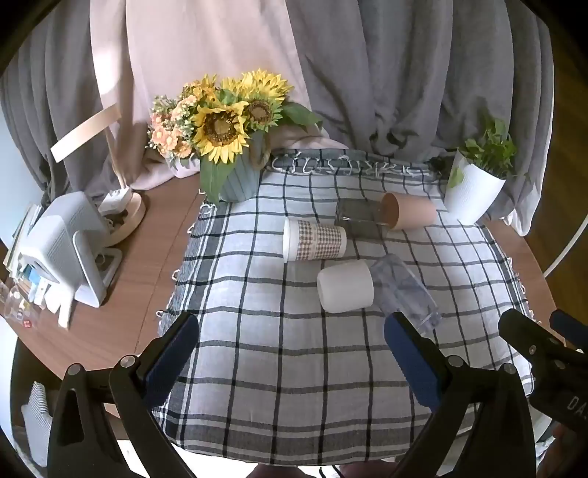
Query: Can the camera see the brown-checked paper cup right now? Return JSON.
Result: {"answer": true}
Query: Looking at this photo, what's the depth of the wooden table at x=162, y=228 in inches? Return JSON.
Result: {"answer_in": 17.4}
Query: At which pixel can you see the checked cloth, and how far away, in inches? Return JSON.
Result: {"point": [294, 360], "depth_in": 10.6}
